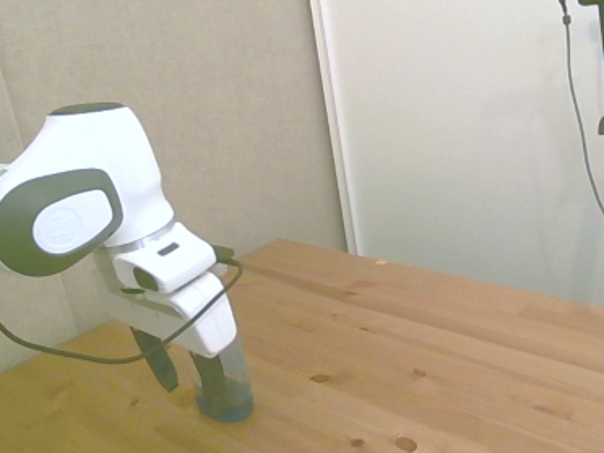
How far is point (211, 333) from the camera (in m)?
0.615
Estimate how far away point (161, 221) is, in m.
0.631
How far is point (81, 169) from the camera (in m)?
0.558
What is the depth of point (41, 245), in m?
0.523
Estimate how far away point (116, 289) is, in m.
0.702
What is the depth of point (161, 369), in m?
0.734
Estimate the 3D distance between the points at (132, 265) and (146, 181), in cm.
8.1
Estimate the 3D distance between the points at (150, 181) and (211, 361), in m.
0.202
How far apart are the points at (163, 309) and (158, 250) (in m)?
0.068
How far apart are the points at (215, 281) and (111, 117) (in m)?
0.184
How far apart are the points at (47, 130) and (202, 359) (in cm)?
27.1
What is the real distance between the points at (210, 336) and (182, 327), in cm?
3.5
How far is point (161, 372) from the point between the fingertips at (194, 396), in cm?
4.9
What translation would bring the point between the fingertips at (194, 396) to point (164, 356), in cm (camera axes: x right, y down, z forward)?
-3.8, -4.2, 1.4
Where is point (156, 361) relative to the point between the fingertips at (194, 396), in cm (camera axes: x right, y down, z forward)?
-4.4, -3.9, 0.6
